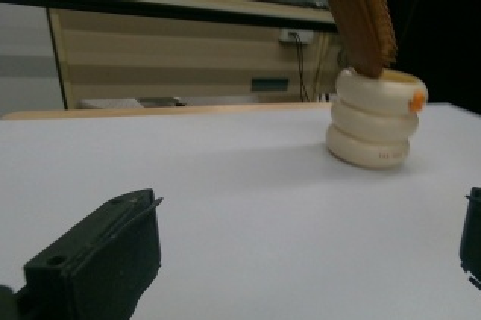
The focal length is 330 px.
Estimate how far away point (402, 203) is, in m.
0.328
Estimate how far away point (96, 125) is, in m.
0.396
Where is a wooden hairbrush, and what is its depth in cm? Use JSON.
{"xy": [366, 41], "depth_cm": 31.8}
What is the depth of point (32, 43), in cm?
114.2
